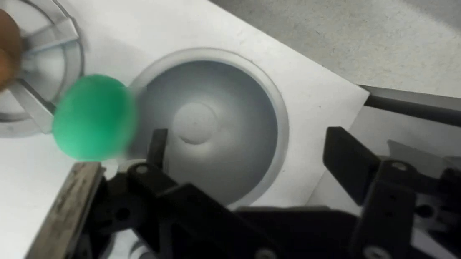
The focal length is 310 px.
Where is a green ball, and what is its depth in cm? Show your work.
Position in the image: (94, 118)
Opposite edges: (55, 111), (135, 125)
Apparent size = √((135 − 55)² + (125 − 111)²) = 81 px
True size ≈ 6.0 cm
Depth = focal length × true size / apparent size = 310 × 6.0 / 81 = 23.0 cm
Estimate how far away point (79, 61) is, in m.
0.269
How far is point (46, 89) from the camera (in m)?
0.271
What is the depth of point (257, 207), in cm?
10.6
